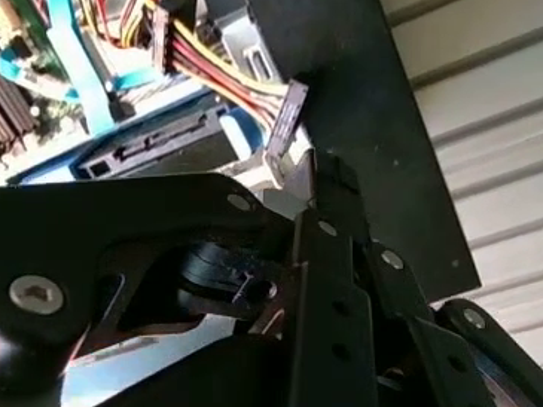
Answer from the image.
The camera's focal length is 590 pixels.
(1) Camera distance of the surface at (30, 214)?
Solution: approximately 3.4 inches
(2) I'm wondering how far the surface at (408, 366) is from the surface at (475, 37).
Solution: approximately 11.3 inches
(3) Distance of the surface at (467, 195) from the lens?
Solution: approximately 15.1 inches
